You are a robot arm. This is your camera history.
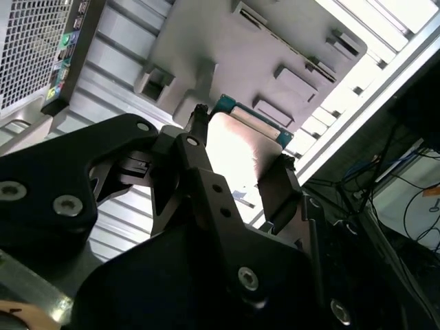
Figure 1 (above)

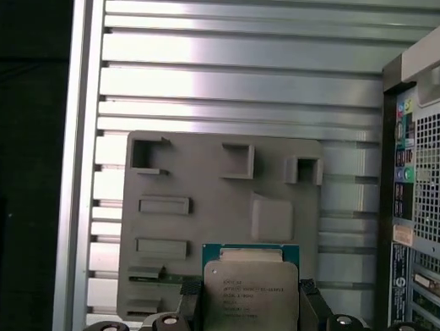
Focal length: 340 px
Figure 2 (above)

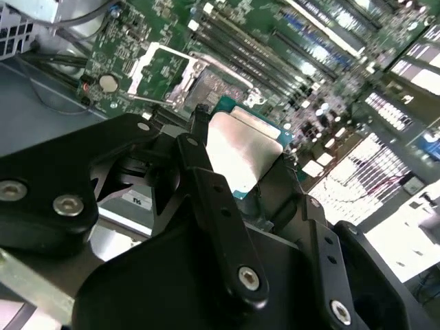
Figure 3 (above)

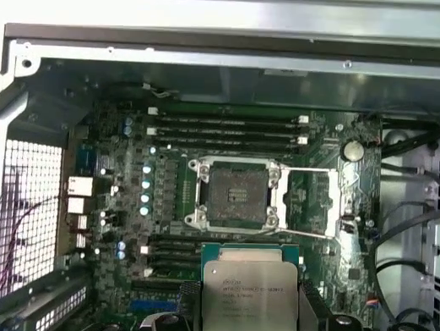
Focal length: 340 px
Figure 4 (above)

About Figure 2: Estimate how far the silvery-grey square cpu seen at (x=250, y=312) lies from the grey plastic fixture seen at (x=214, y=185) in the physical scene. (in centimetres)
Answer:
22.9 centimetres.
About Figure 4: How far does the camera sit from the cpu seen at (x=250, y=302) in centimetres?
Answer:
15.1 centimetres.
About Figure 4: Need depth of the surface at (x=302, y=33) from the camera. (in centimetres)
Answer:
36.2 centimetres.
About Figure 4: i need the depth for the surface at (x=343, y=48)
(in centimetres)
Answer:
18.8 centimetres.
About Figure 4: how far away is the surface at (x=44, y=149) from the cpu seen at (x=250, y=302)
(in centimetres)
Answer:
21.9 centimetres.
